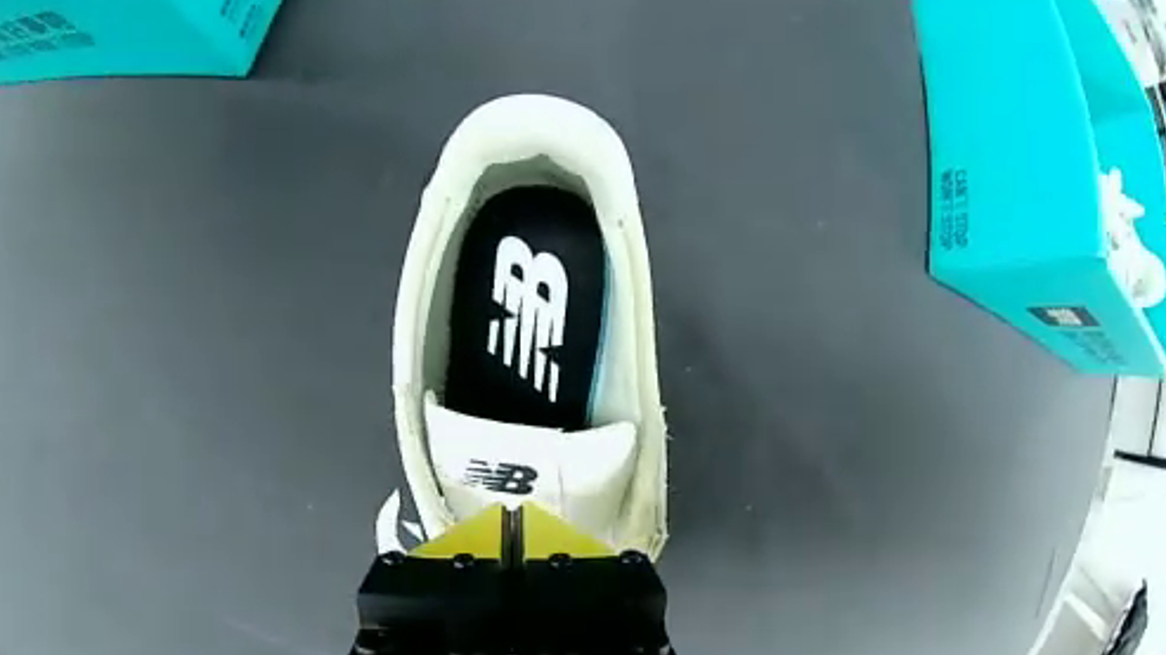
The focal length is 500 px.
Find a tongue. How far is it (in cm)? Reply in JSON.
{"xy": [490, 462], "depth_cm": 12.3}
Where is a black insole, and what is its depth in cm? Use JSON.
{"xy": [526, 308], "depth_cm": 18.6}
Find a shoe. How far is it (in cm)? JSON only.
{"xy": [526, 391], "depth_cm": 18.7}
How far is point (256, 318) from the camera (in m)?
0.217
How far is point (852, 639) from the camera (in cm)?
24.1
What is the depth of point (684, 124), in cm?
22.5
